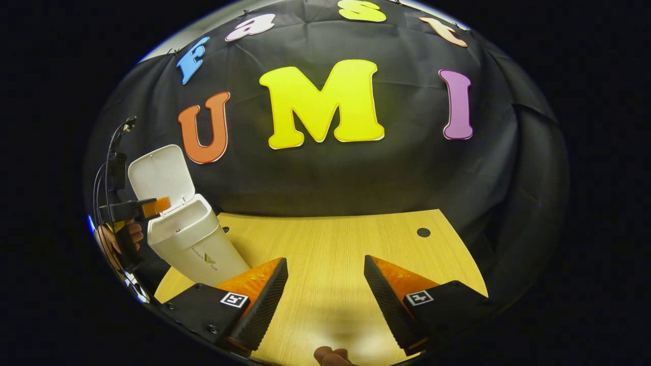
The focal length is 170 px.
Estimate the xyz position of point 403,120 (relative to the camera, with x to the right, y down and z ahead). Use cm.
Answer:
(22.8, -23.3, 41.1)

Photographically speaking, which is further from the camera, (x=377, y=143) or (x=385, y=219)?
(x=385, y=219)

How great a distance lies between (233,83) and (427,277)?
3.204ft

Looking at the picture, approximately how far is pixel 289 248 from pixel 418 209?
0.559 m

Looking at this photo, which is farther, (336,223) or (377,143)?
(336,223)

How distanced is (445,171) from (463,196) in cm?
20.7

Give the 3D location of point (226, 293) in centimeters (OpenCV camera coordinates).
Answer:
(-6.1, 7.2, 6.4)

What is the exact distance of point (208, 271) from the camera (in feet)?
0.885

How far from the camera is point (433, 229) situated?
520 mm

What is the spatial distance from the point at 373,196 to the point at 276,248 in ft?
1.366

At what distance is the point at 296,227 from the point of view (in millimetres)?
634

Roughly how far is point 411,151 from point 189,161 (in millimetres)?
925

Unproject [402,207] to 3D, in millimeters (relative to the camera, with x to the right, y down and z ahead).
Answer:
(313, 89, 620)

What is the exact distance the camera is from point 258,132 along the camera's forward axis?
48.4 cm

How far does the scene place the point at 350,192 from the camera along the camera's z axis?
0.582 metres

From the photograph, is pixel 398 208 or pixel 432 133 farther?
pixel 398 208

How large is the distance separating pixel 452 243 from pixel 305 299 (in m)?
0.533

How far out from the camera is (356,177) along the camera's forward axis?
538mm

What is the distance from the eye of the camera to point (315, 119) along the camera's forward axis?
0.445 meters

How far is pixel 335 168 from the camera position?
524mm

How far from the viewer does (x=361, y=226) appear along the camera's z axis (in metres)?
0.602

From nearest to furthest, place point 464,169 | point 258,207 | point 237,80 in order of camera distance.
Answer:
point 237,80 < point 464,169 < point 258,207

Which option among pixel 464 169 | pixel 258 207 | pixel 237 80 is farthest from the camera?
pixel 258 207
